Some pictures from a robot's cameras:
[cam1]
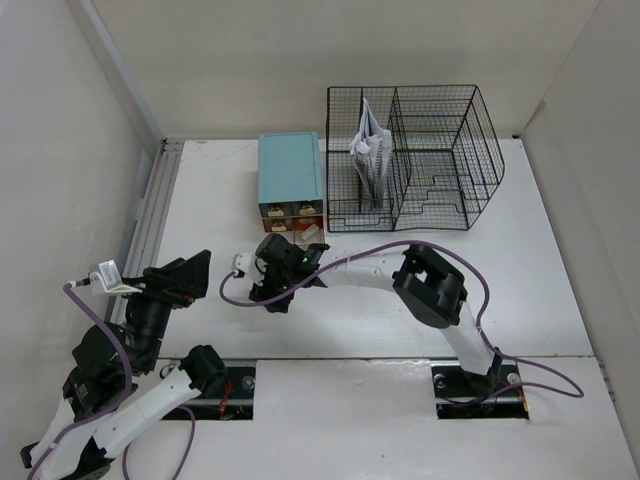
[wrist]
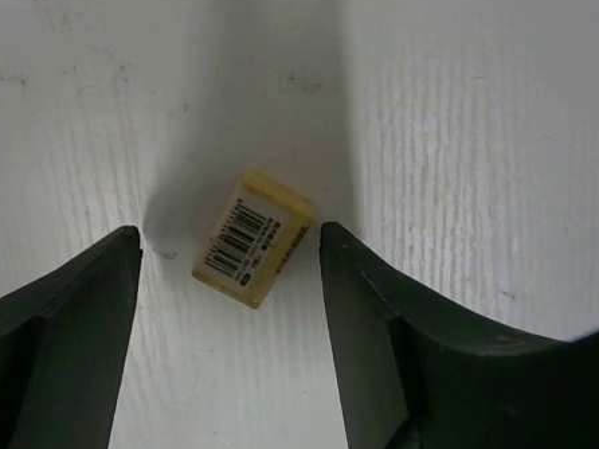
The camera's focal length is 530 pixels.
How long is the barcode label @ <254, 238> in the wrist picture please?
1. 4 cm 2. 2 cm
2. 2 cm
